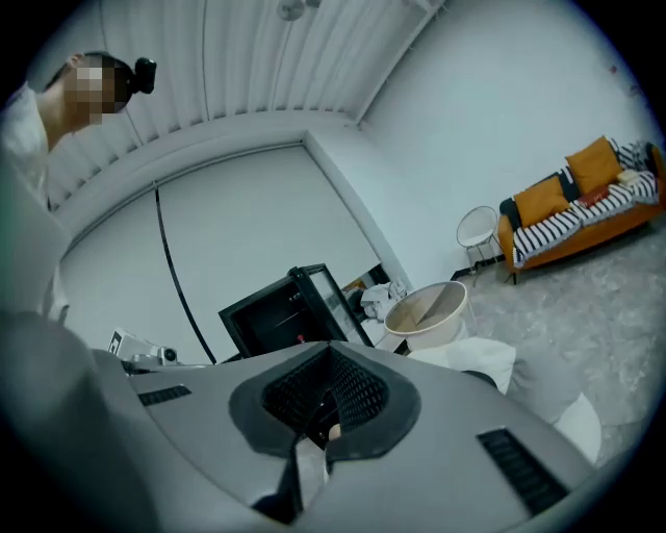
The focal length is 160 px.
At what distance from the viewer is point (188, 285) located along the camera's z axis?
0.956 meters

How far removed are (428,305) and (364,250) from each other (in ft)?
2.660

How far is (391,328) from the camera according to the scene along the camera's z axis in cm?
106.0

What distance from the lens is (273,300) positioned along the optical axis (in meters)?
0.694

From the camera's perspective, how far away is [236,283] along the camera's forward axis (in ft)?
3.608

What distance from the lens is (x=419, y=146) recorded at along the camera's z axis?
158.6cm

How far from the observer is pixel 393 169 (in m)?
1.970

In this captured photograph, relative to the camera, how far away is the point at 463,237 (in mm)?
1539

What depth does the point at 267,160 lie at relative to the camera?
1.503m

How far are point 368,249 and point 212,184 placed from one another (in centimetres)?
170.9

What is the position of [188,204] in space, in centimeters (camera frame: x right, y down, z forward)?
(-128.2, -54.0, 108.9)

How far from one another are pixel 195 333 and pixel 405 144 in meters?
3.048

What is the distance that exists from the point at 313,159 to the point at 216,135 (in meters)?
1.119

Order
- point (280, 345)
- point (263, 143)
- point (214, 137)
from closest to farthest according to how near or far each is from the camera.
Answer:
point (280, 345) → point (214, 137) → point (263, 143)

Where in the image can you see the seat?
(474, 354)

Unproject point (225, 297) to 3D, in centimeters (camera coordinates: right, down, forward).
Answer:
(-79.0, 24.9, 104.3)

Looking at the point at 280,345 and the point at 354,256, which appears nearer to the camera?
the point at 280,345

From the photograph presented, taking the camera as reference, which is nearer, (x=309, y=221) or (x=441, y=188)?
(x=309, y=221)
